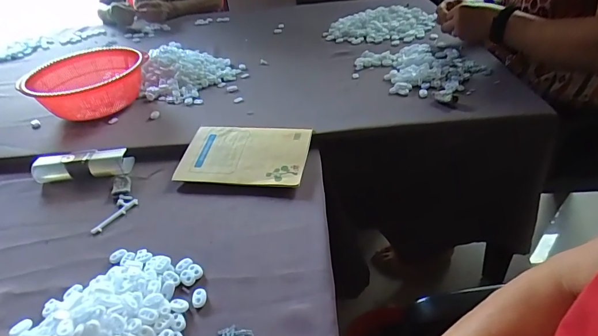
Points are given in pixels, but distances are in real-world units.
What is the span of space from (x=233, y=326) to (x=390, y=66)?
67.9cm

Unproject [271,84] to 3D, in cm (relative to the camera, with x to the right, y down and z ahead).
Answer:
(-7.1, -21.0, 94.0)

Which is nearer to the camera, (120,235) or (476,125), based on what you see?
(120,235)

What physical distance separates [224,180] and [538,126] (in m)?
0.556

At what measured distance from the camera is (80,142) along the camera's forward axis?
2.527 ft

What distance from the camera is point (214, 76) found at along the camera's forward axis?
0.899m

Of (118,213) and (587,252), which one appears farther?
(118,213)

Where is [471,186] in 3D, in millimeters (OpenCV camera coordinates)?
(356, 39, 766)

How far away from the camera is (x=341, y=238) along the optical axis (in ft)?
3.567

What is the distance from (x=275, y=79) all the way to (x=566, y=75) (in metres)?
0.624

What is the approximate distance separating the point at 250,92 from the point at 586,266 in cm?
72.4

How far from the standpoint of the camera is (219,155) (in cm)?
62.0

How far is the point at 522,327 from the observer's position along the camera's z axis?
31.5 cm

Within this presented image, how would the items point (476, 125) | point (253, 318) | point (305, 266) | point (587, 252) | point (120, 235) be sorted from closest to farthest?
point (587, 252) → point (253, 318) → point (305, 266) → point (120, 235) → point (476, 125)

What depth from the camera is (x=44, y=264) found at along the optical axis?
1.642ft

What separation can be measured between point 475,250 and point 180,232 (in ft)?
2.650

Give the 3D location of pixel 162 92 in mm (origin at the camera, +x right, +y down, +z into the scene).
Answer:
(-315, -175, 859)

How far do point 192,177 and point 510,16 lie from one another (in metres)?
0.678

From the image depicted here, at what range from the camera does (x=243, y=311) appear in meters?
0.411

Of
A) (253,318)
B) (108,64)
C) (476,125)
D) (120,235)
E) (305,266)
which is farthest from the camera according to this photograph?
(108,64)

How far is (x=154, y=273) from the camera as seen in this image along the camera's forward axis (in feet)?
1.479

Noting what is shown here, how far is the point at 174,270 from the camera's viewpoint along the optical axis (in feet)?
1.503

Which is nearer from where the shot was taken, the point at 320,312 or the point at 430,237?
the point at 320,312
